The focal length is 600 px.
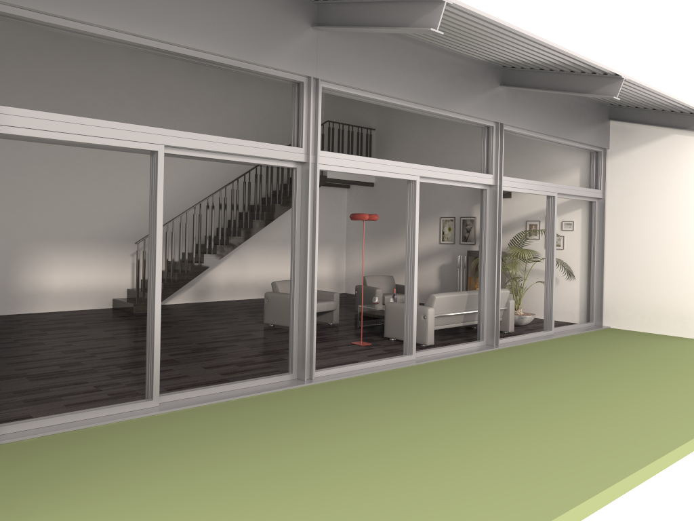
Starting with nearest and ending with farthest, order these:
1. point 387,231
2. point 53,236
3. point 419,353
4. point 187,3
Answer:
point 187,3 < point 419,353 < point 53,236 < point 387,231

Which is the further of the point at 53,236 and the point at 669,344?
the point at 53,236

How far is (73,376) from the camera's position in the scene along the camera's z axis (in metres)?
6.12

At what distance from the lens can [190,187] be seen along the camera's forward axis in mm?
12530

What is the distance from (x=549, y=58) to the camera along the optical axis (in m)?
6.66

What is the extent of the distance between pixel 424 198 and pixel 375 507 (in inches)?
416

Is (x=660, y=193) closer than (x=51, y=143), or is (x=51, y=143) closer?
(x=660, y=193)

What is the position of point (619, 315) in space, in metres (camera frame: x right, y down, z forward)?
(4.63, 1.33, 10.19)

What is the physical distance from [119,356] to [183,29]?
3983mm

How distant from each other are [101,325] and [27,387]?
383cm

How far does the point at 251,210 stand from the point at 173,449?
9.58m

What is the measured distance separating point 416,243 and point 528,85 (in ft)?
8.86

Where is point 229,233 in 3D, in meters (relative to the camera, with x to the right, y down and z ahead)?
(-2.46, -0.07, 12.56)

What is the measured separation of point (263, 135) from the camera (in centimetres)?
1490

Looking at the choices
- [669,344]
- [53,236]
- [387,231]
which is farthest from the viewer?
[387,231]

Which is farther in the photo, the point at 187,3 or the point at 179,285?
the point at 179,285

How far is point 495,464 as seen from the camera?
3.98 metres

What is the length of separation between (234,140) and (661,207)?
745cm

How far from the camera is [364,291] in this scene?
11216mm

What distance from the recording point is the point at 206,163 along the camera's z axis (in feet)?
41.9

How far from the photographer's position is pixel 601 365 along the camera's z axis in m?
7.20

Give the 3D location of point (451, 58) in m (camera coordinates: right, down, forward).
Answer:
(1.29, -2.22, 7.46)

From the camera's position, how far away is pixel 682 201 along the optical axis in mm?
9484
